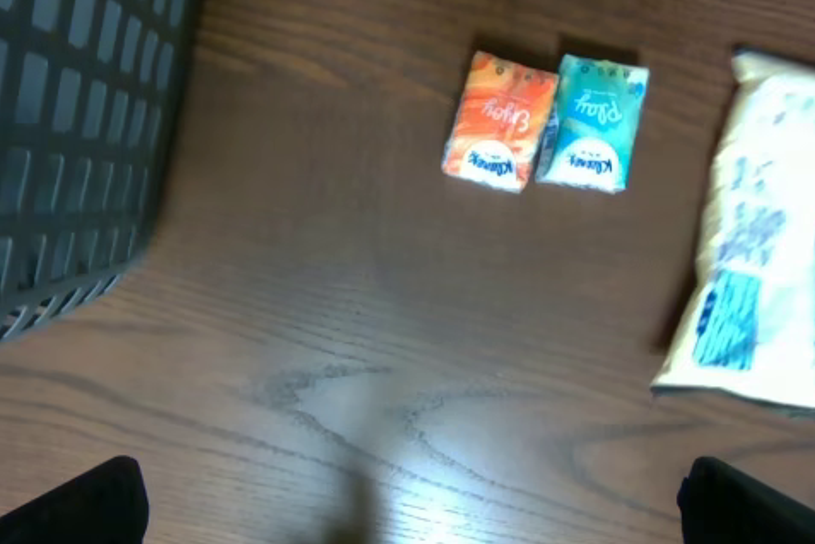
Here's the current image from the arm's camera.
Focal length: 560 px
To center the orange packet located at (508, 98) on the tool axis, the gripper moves 5.9 cm to the right and 3.2 cm up.
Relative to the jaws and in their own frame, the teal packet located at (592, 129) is 10.8 cm to the right, 1.7 cm up and 26.5 cm forward.
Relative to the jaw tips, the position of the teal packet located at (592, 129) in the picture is higher.
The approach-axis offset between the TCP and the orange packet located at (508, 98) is 27.8 cm.
